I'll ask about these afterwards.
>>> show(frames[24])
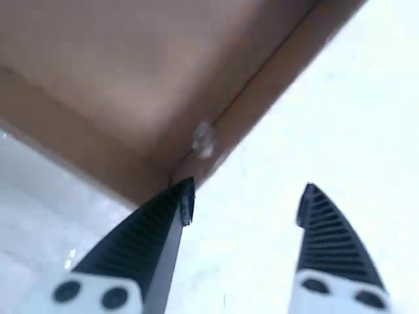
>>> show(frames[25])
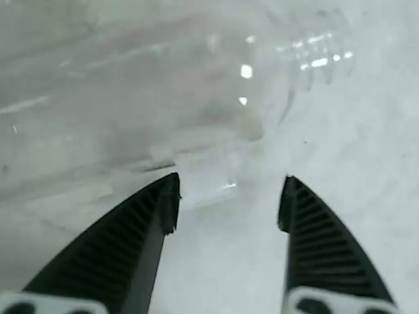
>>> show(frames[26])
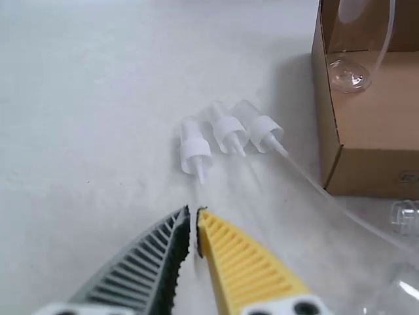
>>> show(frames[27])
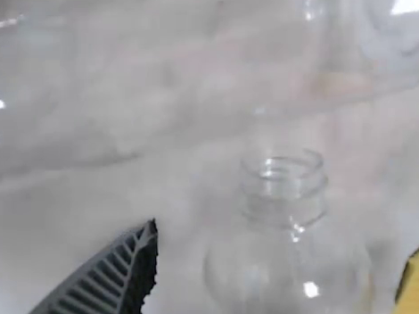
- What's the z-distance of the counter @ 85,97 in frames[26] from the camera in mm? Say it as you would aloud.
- two hundred seventy-eight millimetres
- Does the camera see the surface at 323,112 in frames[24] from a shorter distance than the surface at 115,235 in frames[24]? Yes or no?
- no
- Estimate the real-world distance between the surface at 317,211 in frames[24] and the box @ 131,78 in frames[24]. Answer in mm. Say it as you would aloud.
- one hundred thirty-three millimetres
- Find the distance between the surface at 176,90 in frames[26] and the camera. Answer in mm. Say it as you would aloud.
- two hundred sixty-nine millimetres
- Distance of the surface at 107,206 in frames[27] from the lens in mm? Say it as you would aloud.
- one hundred twenty-four millimetres
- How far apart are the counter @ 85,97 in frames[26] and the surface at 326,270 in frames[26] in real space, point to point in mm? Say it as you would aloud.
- two hundred forty-four millimetres
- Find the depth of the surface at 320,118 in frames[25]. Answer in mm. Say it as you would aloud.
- one hundred thirty-five millimetres
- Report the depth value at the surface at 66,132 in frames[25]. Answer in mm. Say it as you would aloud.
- one hundred thirty-seven millimetres
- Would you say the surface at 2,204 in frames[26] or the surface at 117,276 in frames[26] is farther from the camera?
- the surface at 2,204 in frames[26]
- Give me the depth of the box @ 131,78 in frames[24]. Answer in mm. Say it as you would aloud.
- one hundred eighty millimetres
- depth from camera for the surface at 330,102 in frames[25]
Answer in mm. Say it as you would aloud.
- one hundred thirty-two millimetres
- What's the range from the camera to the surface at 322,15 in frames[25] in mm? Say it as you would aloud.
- one hundred twenty millimetres
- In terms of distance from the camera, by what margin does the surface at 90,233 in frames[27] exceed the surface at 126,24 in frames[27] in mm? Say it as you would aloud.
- twenty millimetres
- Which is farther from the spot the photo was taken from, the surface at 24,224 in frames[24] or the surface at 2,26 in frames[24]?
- the surface at 24,224 in frames[24]
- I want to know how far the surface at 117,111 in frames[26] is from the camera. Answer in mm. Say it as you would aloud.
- two hundred sixty-two millimetres
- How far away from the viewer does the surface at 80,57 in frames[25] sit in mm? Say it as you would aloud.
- one hundred twenty-six millimetres
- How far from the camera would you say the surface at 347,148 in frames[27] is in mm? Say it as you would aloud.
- one hundred twenty-one millimetres
